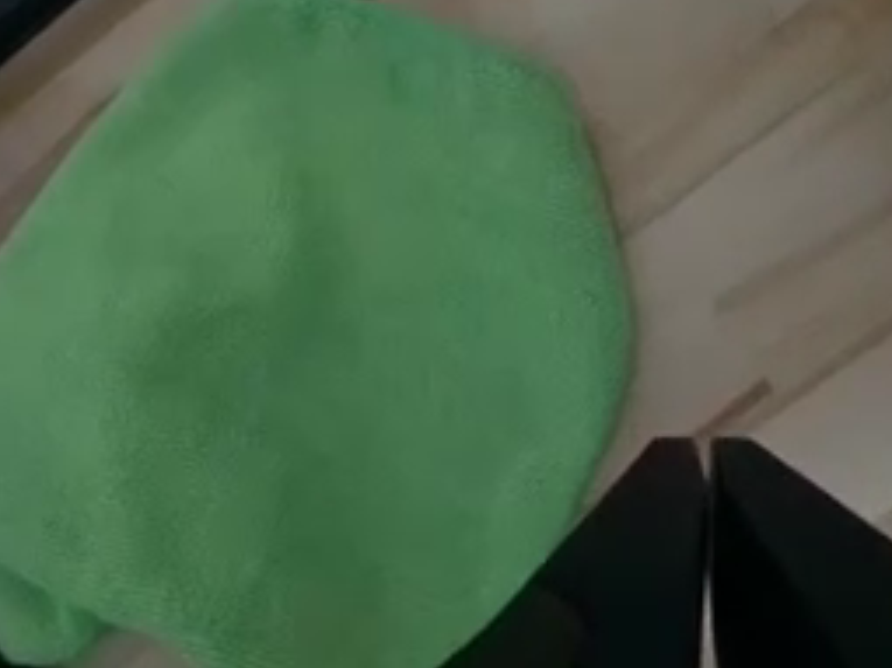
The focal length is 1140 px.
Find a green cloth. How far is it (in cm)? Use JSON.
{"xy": [239, 424], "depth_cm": 33.0}
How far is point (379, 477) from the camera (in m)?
0.348
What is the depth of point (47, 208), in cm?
36.3
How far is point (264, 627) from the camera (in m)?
0.310
